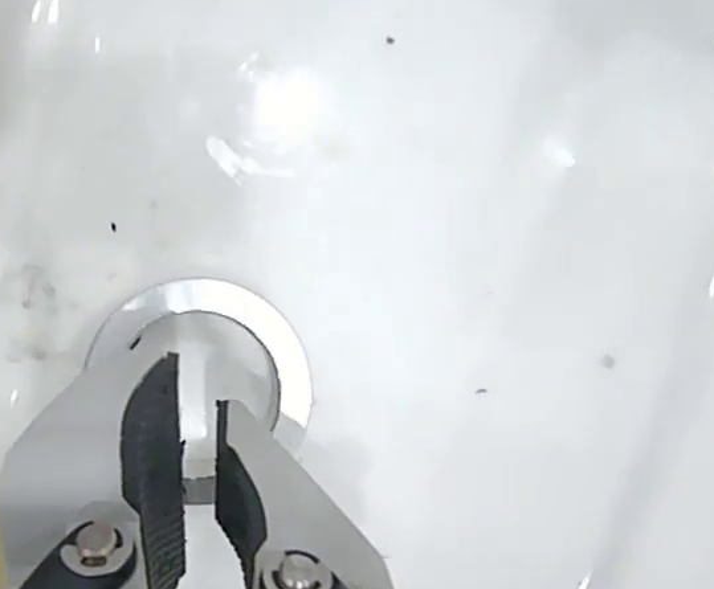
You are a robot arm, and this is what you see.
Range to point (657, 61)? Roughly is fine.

7in.

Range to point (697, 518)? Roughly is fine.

7in.

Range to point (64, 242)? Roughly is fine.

5in.

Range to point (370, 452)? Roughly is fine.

6in.

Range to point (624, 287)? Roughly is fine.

7in.

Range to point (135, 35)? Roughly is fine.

6in.

